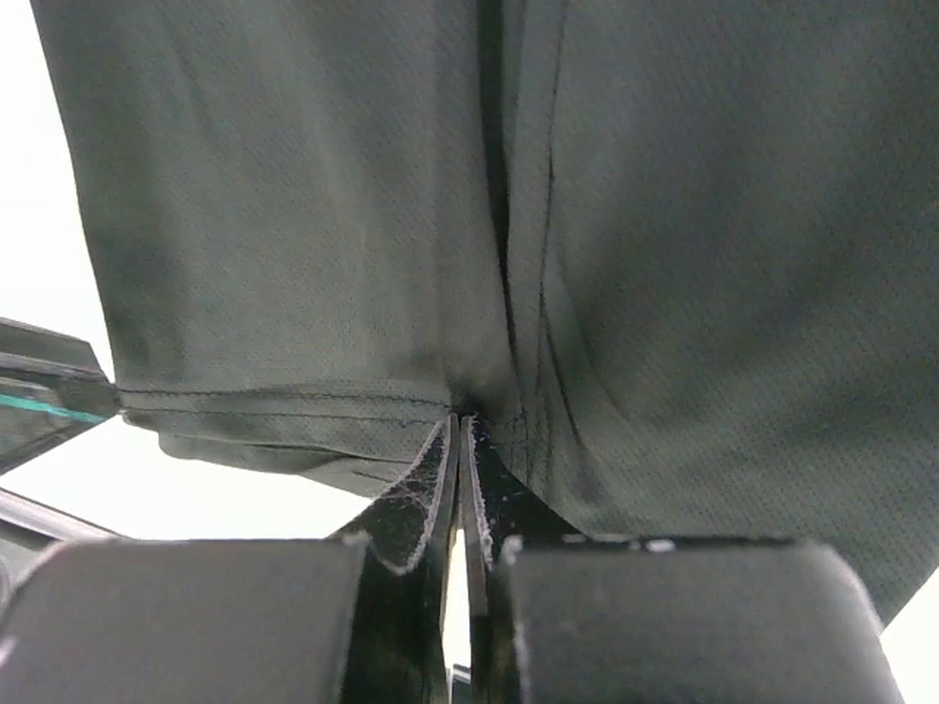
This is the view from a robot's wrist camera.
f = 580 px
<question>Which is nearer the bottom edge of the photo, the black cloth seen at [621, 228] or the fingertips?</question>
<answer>the fingertips</answer>
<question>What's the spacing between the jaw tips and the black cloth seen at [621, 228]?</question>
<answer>0.066 m</answer>
